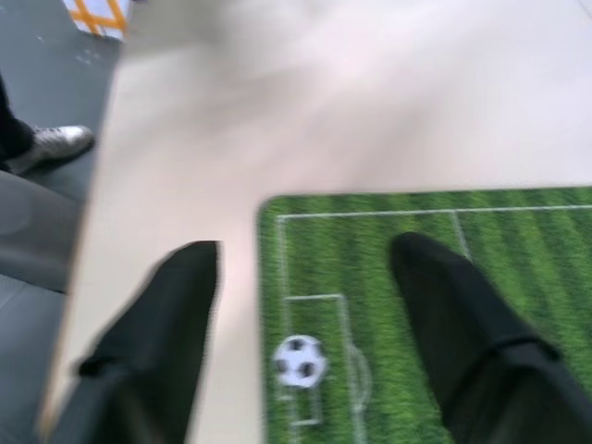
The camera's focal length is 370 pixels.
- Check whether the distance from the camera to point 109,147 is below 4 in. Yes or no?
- no
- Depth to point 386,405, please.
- I'd say 17.3 cm.
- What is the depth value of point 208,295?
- Point 208,295 sits about 8.8 cm away.
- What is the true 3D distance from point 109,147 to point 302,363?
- My estimate is 17.7 cm.
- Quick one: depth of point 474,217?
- 22.2 cm from the camera.
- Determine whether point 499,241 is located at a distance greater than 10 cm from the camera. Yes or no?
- yes
